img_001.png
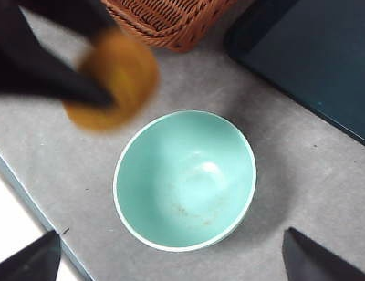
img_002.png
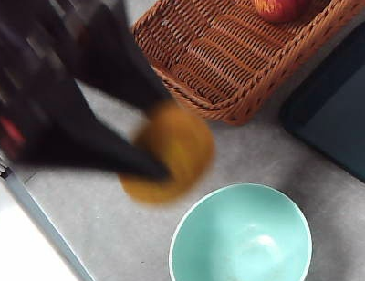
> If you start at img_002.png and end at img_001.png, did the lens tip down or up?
down
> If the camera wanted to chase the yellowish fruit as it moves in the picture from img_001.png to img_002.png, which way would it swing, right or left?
right
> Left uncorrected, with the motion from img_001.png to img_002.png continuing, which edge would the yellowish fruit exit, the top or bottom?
bottom
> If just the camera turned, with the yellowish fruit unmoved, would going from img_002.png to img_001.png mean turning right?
yes
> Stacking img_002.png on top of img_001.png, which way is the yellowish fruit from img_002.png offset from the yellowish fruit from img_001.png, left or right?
right
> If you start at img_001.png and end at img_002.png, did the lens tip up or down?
up
